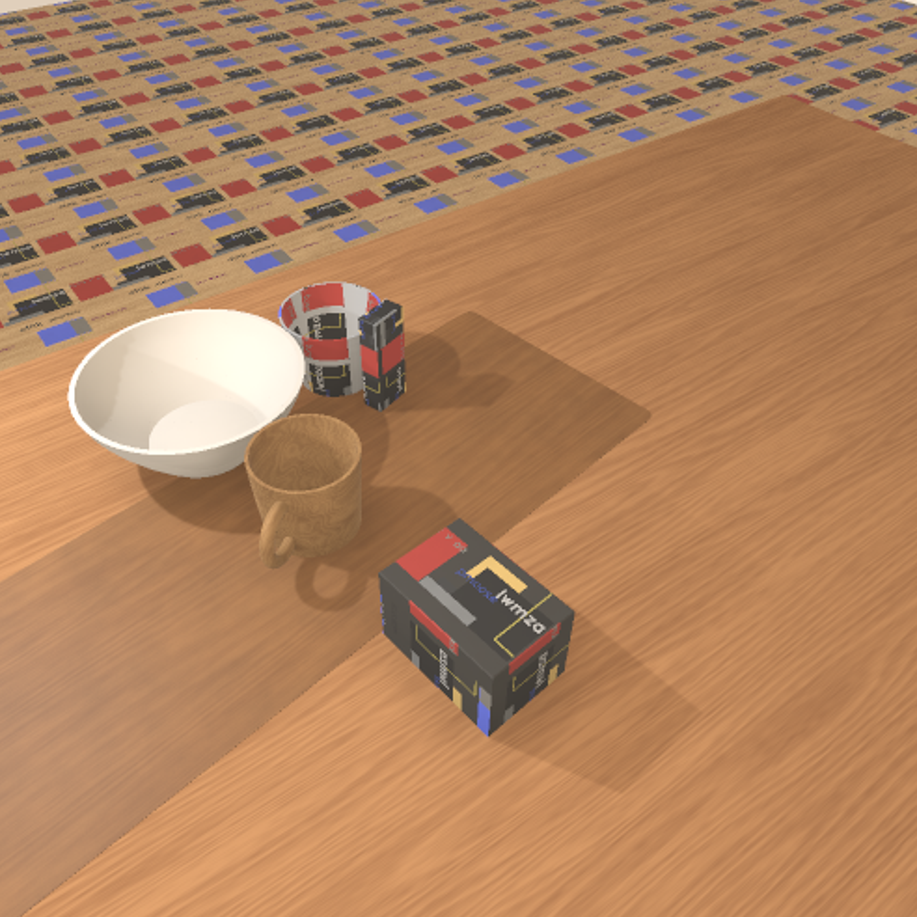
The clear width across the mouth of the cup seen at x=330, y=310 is 8.3 centimetres.
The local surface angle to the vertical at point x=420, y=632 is 0°.
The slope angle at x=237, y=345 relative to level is 58°.
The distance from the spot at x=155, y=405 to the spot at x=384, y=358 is 19.6 centimetres.
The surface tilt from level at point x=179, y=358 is 56°.
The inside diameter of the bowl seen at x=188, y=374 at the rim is 16.9 centimetres.
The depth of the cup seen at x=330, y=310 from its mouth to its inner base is 6.5 centimetres.
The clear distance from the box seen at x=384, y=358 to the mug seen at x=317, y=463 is 9.0 centimetres.
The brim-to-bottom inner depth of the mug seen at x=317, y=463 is 6.9 centimetres.
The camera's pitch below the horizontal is 44°.
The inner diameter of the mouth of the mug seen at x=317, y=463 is 7.6 centimetres.
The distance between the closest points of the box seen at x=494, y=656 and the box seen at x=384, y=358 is 19.0 centimetres.
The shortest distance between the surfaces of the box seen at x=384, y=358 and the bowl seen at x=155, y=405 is 4.8 centimetres.
